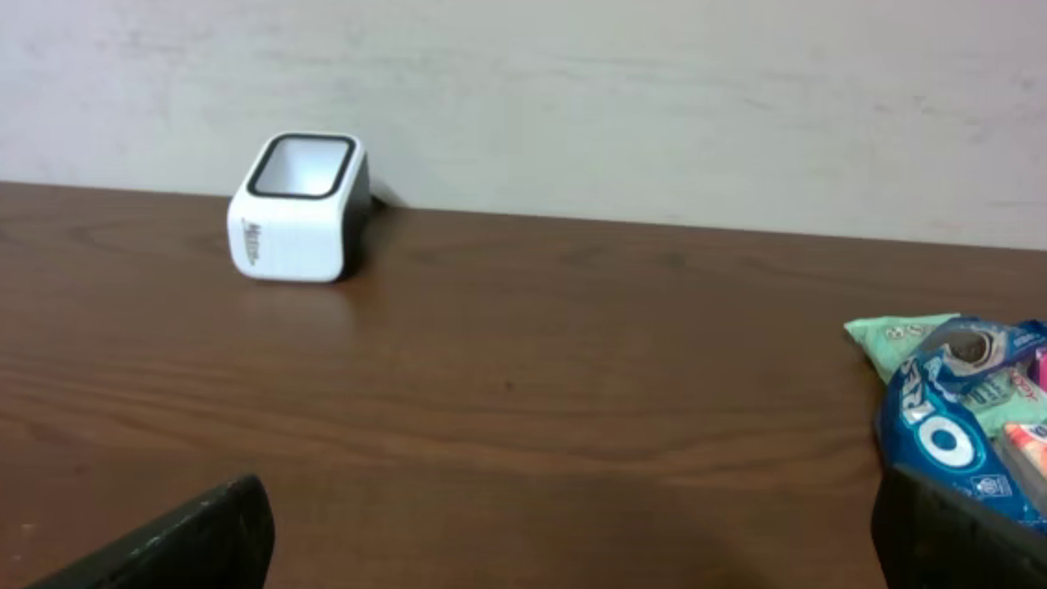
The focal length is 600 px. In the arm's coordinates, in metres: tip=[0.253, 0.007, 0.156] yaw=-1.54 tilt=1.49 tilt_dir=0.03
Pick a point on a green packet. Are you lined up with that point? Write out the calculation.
Green packet: at (1007, 401)
Where the gripper would land, going straight down: below the image
Gap right in the image: about 0.267 m
Gap up in the image: about 0.214 m
Image right, in the arm's axes = (cos(yaw), sin(yaw)) = (cos(-1.54), sin(-1.54)) = (0.031, -1.000)
Image up, in the arm's axes = (-sin(yaw), cos(yaw)) = (1.000, 0.031)
Move = gap right * image right + gap up * image up = 0.267 * (0.031, -1.000) + 0.214 * (1.000, 0.031) = (0.222, -0.260) m
New position = tip + move = (0.253, 0.007) + (0.222, -0.260) = (0.475, -0.253) m
Length of the move = sqrt(0.222^2 + (-0.260)^2) = 0.342 m
Lined up (within 0.02 m)? 0.342 >= 0.02, so no
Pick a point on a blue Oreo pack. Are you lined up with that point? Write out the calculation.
Blue Oreo pack: at (933, 440)
Where the gripper would land, going straight down: below the image
Gap right in the image: about 0.198 m
Gap up in the image: about 0.173 m
Image right, in the arm's axes = (cos(yaw), sin(yaw)) = (cos(-1.54), sin(-1.54)) = (0.031, -1.000)
Image up, in the arm's axes = (-sin(yaw), cos(yaw)) = (1.000, 0.031)
Move = gap right * image right + gap up * image up = 0.198 * (0.031, -1.000) + 0.173 * (1.000, 0.031) = (0.179, -0.193) m
New position = tip + move = (0.253, 0.007) + (0.179, -0.193) = (0.432, -0.186) m
Length of the move = sqrt(0.179^2 + (-0.193)^2) = 0.263 m
Lined up (within 0.02 m)? 0.263 >= 0.02, so no
